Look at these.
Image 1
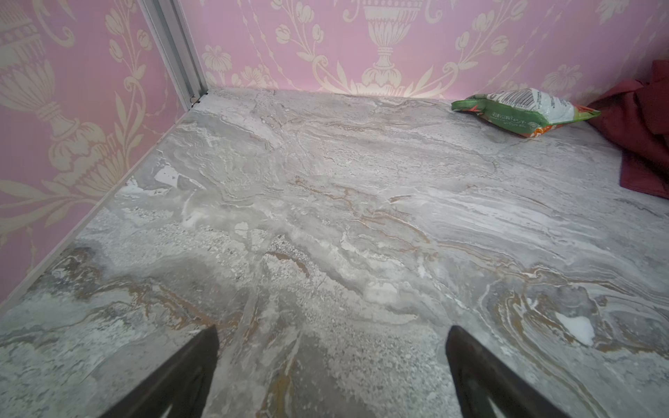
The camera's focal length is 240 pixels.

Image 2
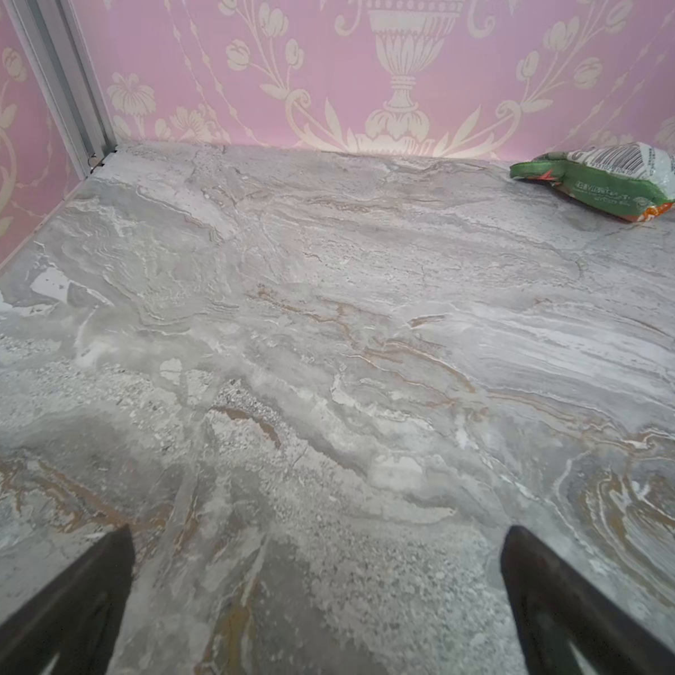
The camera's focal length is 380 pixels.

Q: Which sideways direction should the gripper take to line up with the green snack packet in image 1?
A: right
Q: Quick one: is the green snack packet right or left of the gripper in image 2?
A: right
